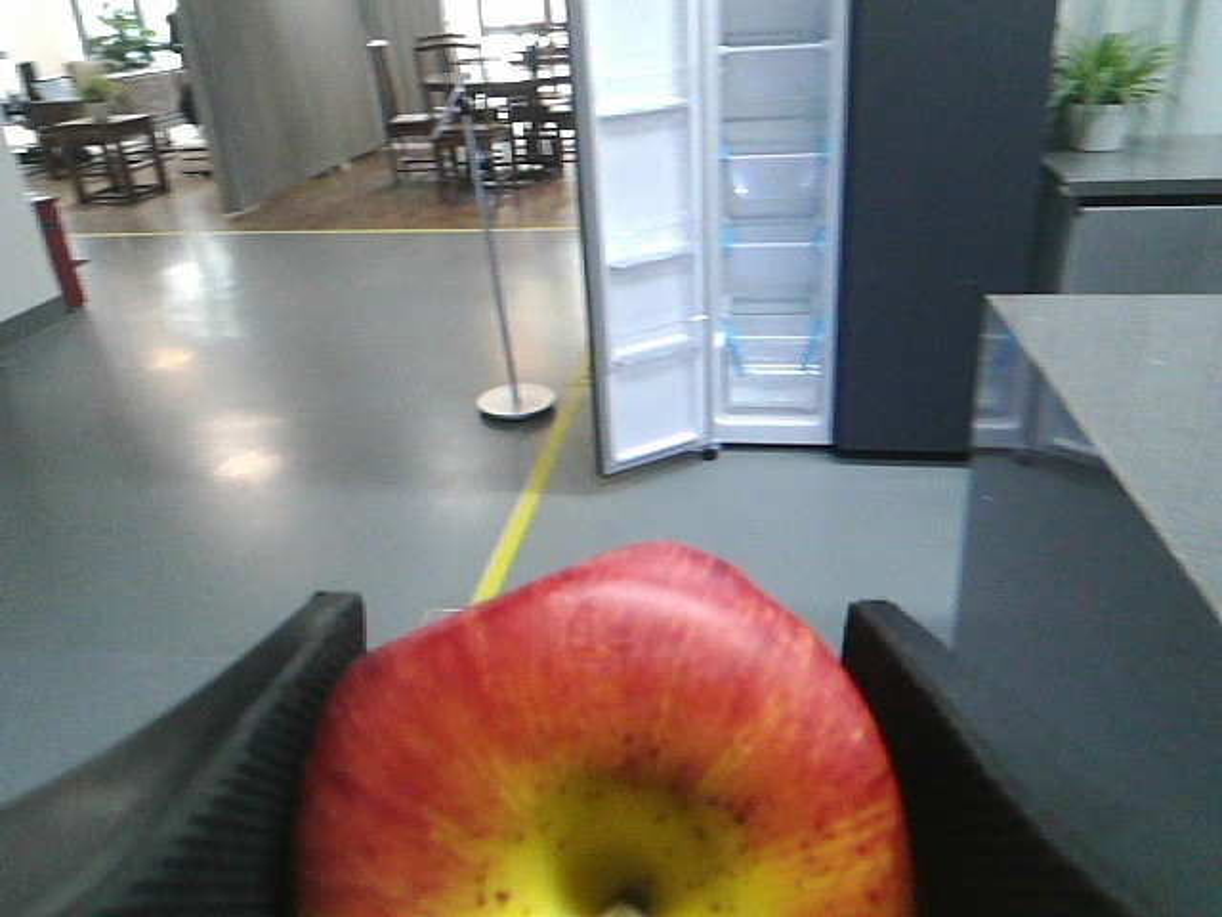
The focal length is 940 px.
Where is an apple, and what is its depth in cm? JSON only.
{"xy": [625, 736], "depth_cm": 9.2}
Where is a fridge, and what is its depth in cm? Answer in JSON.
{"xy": [711, 100], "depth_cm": 244.1}
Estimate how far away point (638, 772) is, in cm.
9.1
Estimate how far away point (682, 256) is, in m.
2.550
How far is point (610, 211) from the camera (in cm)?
241.1
